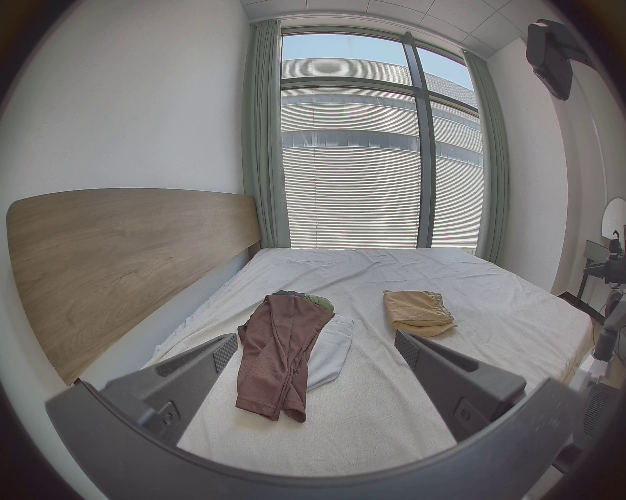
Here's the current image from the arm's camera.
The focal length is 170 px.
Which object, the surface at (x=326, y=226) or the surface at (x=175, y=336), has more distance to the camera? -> the surface at (x=326, y=226)
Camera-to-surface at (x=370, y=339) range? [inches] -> approximately 18.6 in
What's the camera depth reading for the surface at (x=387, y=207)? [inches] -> approximately 59.3 in
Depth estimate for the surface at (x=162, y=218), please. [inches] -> approximately 18.8 in
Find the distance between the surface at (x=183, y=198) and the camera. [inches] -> approximately 23.0 in
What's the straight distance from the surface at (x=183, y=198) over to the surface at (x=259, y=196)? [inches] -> approximately 32.2 in
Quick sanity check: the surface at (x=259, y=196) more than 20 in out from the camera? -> yes
